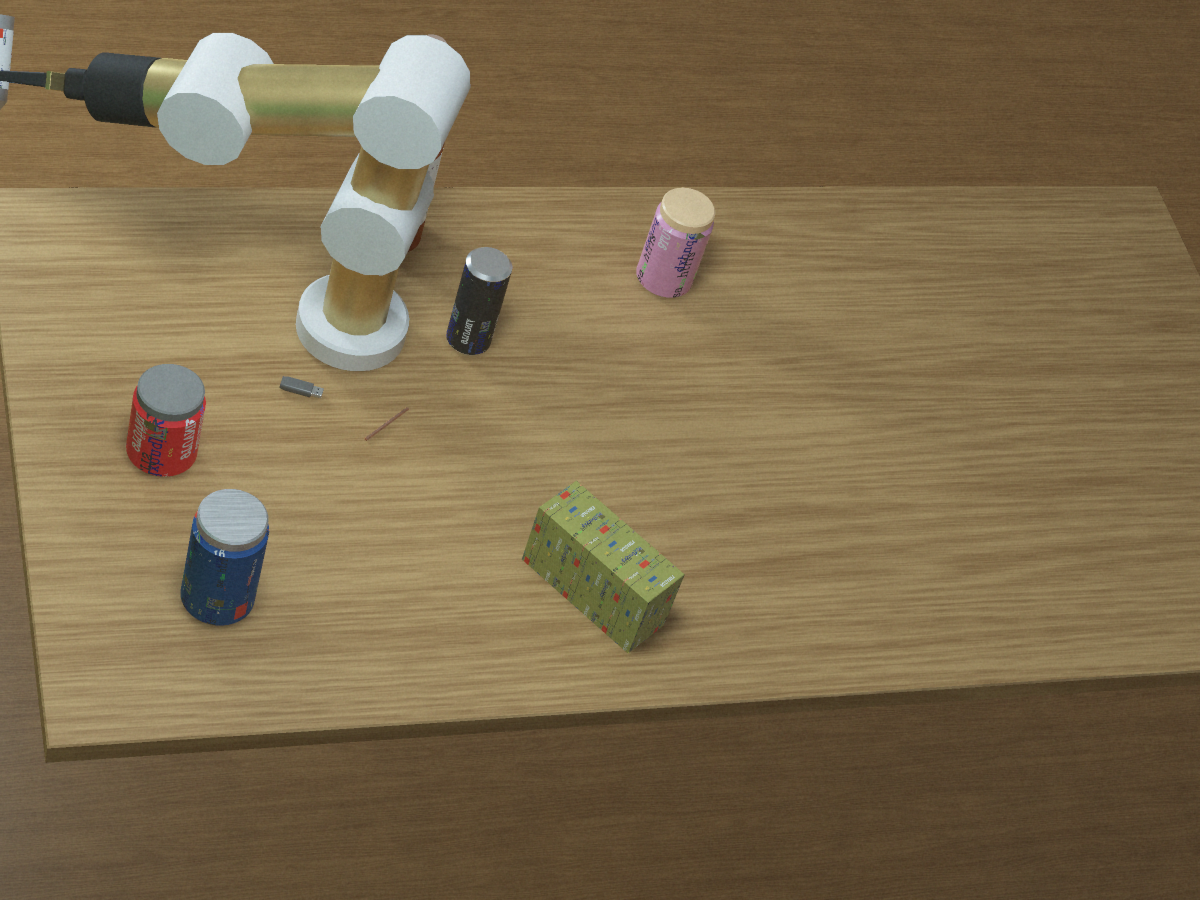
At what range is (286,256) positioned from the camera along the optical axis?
3.107 metres

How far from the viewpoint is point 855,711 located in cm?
397.7

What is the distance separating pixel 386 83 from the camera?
8.960 feet

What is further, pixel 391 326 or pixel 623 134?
pixel 623 134

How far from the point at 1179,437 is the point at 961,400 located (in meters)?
0.280

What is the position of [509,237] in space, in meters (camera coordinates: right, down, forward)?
(-0.109, -0.257, 3.210)

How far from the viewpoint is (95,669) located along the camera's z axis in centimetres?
268.4

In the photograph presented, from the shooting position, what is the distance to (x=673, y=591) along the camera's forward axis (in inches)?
111.15

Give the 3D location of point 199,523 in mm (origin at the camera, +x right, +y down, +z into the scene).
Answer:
(-400, 73, 2655)

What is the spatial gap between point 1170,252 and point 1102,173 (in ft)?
4.836

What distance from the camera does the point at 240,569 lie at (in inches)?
105.41

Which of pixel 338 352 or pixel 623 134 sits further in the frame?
pixel 623 134

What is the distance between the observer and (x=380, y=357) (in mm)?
3009

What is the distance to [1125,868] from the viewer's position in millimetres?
3904

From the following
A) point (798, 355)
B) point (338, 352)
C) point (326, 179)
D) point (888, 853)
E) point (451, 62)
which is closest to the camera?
point (451, 62)

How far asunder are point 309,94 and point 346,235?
17.9 centimetres

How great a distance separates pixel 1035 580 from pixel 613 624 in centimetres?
52.9
